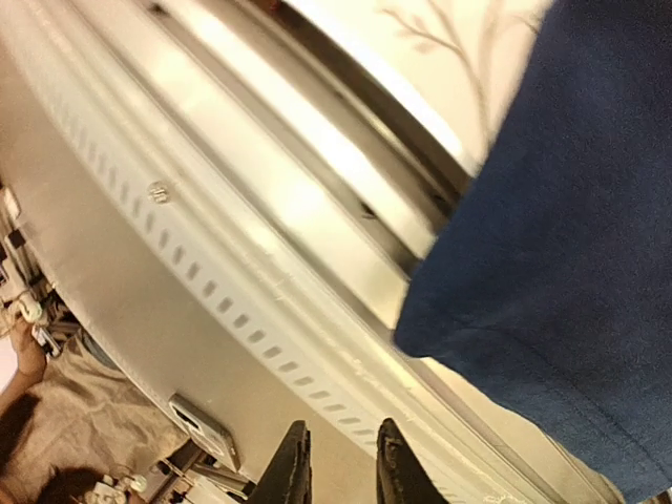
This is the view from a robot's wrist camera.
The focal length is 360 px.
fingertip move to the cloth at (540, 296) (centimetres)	5.3 to the right; 3.9 up; 1.0 forward
